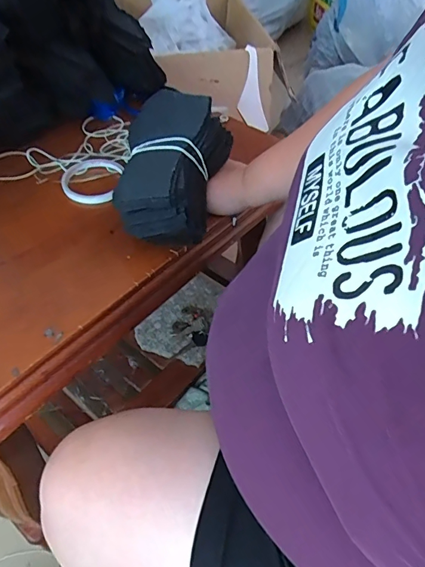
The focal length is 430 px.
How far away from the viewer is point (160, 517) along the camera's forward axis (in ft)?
1.106

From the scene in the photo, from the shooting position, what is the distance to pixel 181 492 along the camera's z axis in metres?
0.345

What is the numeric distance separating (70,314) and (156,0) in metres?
0.873

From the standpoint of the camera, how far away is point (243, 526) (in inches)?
13.12

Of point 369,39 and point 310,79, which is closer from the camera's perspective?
point 310,79

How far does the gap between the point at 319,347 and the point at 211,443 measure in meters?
0.206

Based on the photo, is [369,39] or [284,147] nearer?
[284,147]

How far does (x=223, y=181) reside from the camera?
1.777 feet

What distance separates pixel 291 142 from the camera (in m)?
0.504

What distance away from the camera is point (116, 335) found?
47.7 cm

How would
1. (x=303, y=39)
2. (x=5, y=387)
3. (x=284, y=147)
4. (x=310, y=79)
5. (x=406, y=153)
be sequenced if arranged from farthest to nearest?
(x=303, y=39), (x=310, y=79), (x=284, y=147), (x=5, y=387), (x=406, y=153)

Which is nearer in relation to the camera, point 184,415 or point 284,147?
point 184,415

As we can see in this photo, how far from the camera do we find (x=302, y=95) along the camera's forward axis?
1.101m

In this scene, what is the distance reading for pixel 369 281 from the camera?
0.214 metres

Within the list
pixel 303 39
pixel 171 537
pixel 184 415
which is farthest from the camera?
pixel 303 39

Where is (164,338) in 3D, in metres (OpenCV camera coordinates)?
(-0.091, 0.103, 0.812)

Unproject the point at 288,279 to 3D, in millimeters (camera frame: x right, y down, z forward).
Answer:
(45, -2, 258)

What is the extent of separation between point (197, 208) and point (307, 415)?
1.017ft

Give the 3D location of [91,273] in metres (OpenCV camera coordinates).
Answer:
(-0.134, -0.012, 0.480)

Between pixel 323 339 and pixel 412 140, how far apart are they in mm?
114

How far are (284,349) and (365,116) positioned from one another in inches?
6.02

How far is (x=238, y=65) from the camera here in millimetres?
919

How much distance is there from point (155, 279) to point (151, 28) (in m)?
0.767
